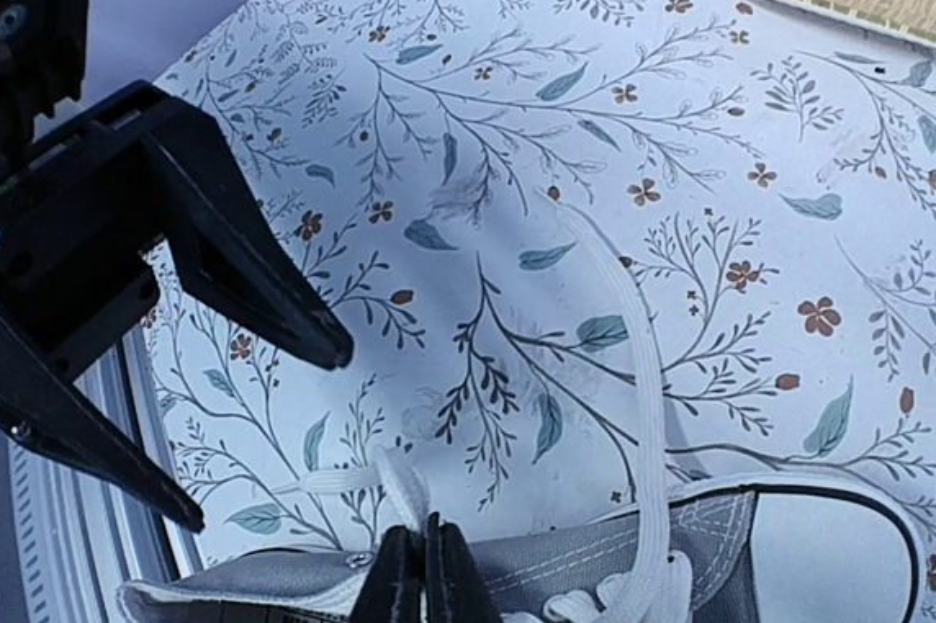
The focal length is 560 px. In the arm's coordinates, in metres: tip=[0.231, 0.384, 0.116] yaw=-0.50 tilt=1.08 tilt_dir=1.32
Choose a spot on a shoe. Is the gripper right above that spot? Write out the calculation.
Shoe: pixel (781, 564)
Going straight down, the gripper lands at: (514, 555)
Offset right in the image: about 0.073 m
Offset up in the image: about -0.015 m
Image right, in the arm's axes = (cos(yaw), sin(yaw)) = (cos(-0.50), sin(-0.50)) = (0.878, -0.479)
Image up, in the arm's axes = (-sin(yaw), cos(yaw)) = (0.479, 0.878)
Move = offset right * image right + offset up * image up = 0.073 * (0.878, -0.479) + (-0.015) * (0.479, 0.878) = (0.057, -0.048) m
New position = tip + move = (0.231, 0.384) + (0.057, -0.048) = (0.288, 0.336) m
Distance to move = sqrt(0.057^2 + (-0.048)^2) = 0.075 m
Lined up (within 0.02 m)? 0.075 >= 0.02, so no
